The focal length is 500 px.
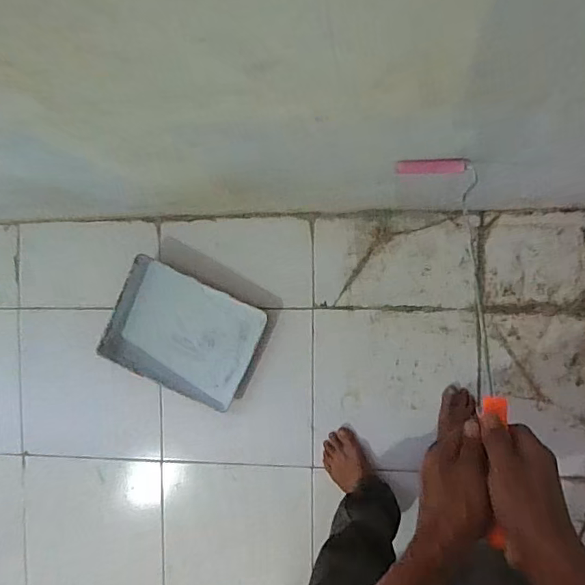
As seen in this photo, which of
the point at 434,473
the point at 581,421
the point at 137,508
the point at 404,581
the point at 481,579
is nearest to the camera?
the point at 404,581

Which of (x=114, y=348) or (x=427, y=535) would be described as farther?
(x=114, y=348)

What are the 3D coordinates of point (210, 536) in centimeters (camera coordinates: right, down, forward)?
(-22.5, 68.1, 131.7)

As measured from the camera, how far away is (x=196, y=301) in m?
1.26

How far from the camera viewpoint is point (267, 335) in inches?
49.52

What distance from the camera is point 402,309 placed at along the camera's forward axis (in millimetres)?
1218

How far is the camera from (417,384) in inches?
47.15

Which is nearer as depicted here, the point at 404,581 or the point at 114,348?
the point at 404,581

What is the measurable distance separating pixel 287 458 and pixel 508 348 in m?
0.61

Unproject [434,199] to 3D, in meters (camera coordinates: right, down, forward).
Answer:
(0.332, -0.208, 1.174)

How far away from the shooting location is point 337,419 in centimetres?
122.5

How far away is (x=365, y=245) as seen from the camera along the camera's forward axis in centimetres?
123.1

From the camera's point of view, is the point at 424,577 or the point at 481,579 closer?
the point at 424,577

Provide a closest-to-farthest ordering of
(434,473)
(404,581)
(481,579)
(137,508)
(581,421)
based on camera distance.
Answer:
(404,581)
(434,473)
(481,579)
(581,421)
(137,508)

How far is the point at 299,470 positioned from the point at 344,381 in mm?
262

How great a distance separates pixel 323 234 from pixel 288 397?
42.2 cm

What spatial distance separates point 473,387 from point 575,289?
326mm

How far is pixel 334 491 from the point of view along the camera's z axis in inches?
47.44

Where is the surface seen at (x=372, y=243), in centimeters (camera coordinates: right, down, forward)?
(19.7, -11.0, 122.9)

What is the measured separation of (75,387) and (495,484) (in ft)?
4.08

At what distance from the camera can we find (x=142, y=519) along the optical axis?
1.33 m

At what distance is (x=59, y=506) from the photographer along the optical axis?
1375 mm

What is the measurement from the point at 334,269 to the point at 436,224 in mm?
264
